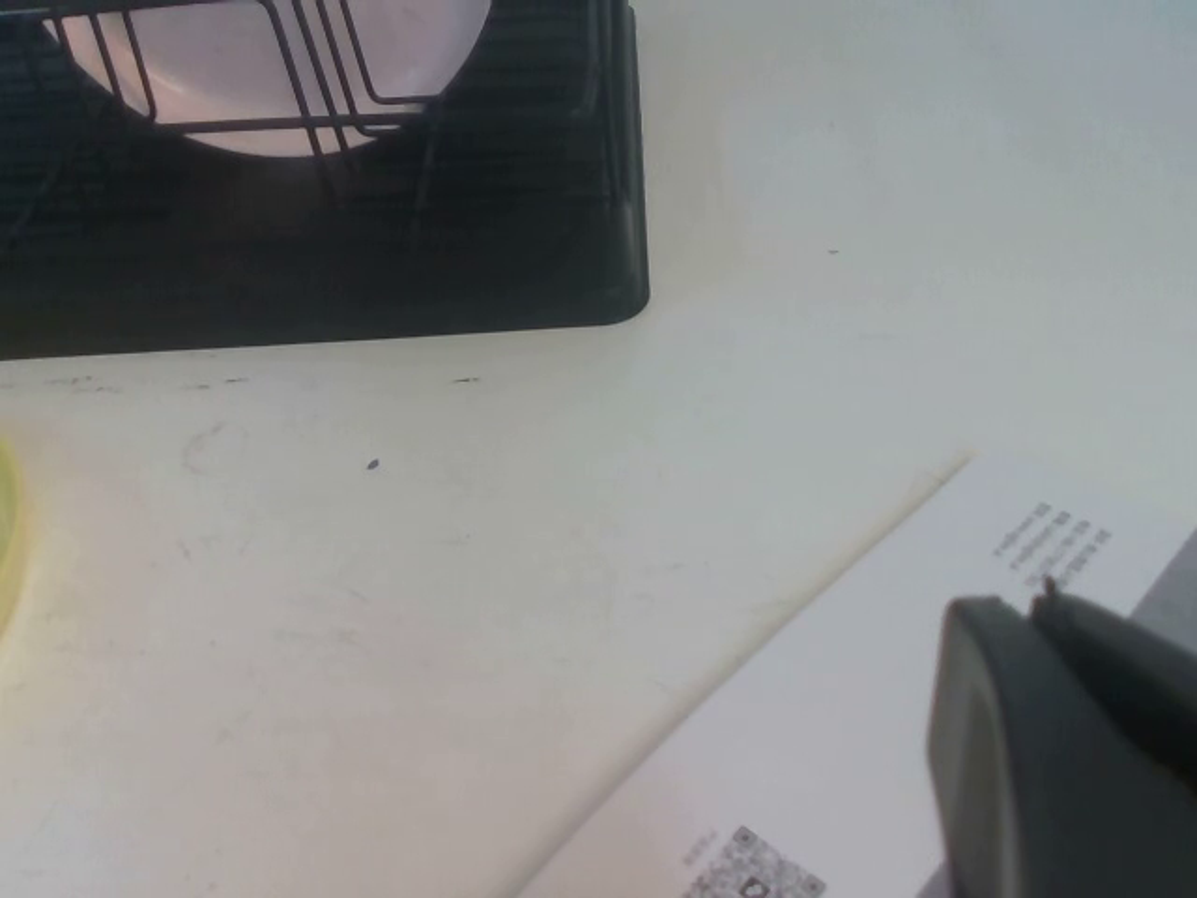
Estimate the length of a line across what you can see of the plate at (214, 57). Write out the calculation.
Physical span: about 14.4 cm
Edge pixels: (83, 69), (472, 47)
Span in pixels = sqrt((472 - 83)^2 + (69 - 47)^2) = 390 px
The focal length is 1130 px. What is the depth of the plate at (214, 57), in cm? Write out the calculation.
Depth = focal length * physical span / span in pixels = 1130 * 14.4 / 390 = 41.7 cm
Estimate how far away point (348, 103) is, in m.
0.43
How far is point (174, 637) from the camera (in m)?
0.30
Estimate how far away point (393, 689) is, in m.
0.28
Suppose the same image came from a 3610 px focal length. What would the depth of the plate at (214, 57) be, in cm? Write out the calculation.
Depth = focal length * physical span / span in pixels = 3610 * 14.4 / 390 = 133.3 cm
